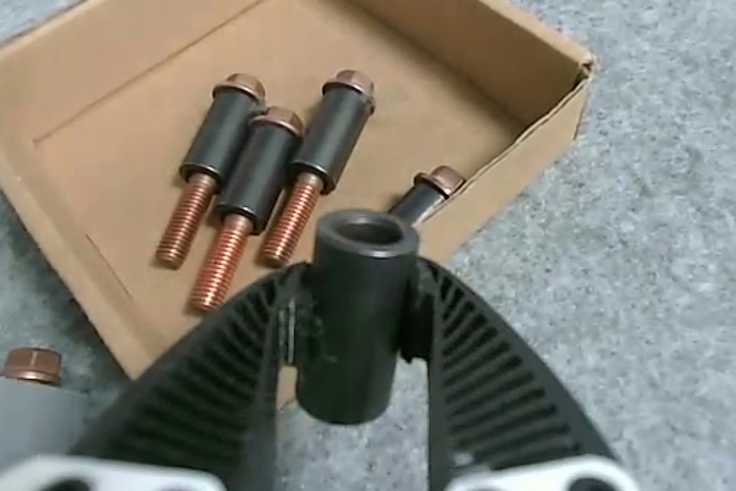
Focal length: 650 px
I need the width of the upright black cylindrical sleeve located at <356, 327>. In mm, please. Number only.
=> 21
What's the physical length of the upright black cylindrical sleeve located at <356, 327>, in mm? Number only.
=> 40
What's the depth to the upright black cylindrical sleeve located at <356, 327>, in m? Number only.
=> 0.12
